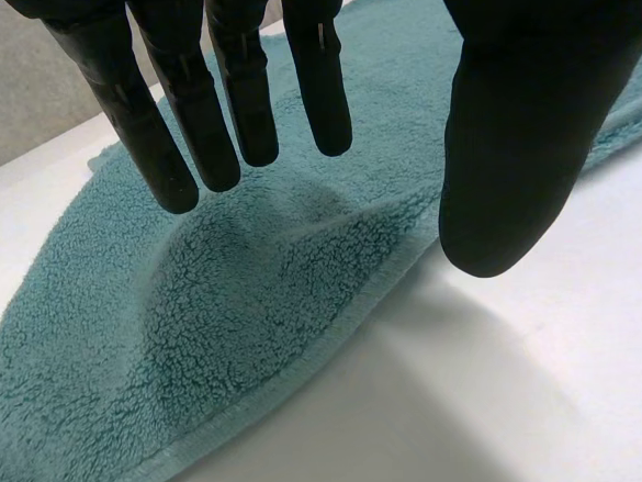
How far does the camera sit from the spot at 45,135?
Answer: I'd estimate 0.580 metres.
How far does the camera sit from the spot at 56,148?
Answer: I'd estimate 0.534 metres.
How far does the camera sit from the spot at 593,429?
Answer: I'd estimate 0.129 metres.
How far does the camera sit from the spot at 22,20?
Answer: I'd estimate 0.520 metres.
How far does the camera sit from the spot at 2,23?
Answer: I'd estimate 0.512 metres.
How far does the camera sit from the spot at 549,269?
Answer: I'd estimate 0.169 metres.
